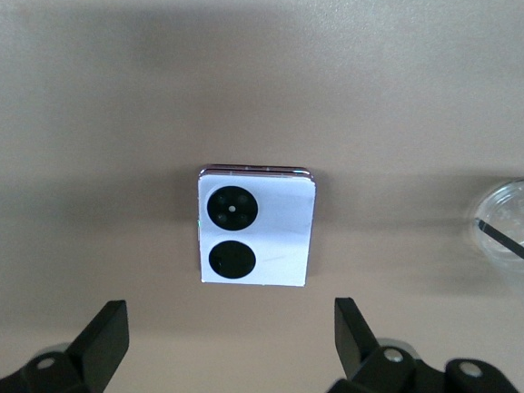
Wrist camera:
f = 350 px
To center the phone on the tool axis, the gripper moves 1.2 cm to the right and 3.1 cm up.
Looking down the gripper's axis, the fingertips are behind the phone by 6.8 cm.
